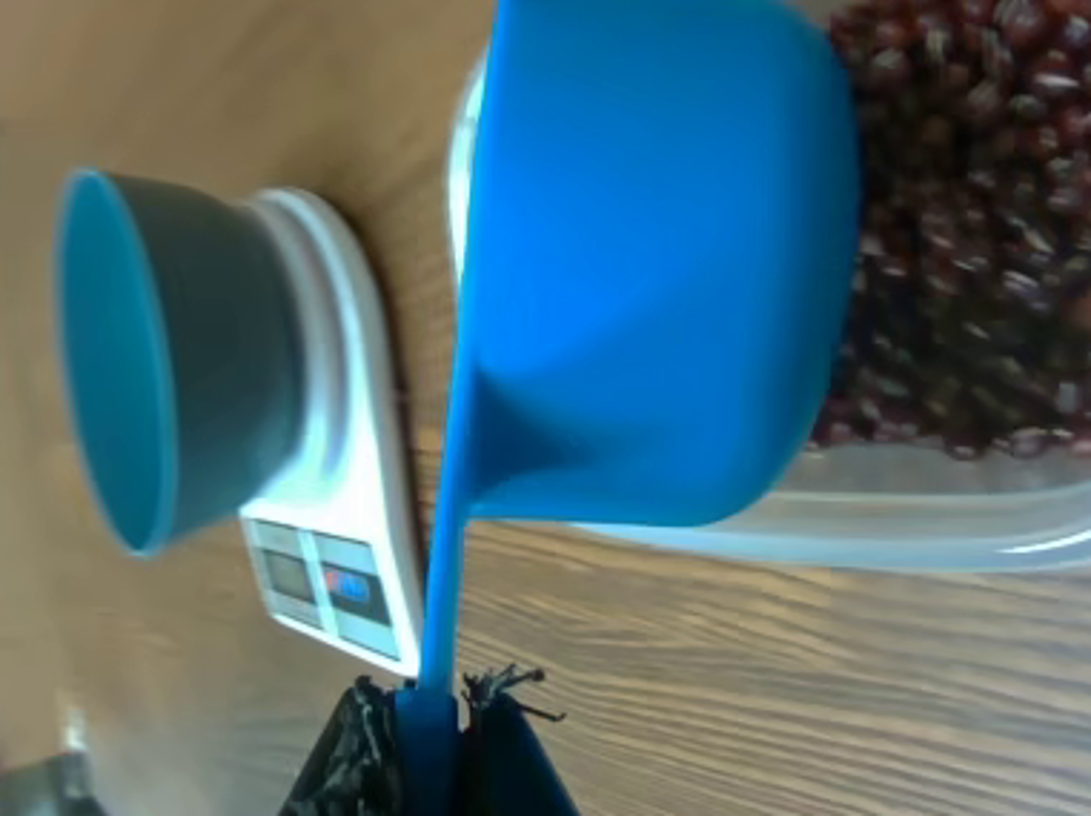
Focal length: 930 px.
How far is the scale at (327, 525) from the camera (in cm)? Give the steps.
Actual size ≈ 21.0 cm
Edge pixels: (330, 207), (330, 642)
Size in pixels = 642 − 207 = 435 px
Distance from the camera = focal length × actual size ÷ size in pixels = 930 × 21.0 ÷ 435 = 44.9 cm
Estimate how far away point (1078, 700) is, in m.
0.193
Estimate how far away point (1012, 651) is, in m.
0.204
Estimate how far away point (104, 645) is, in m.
0.954
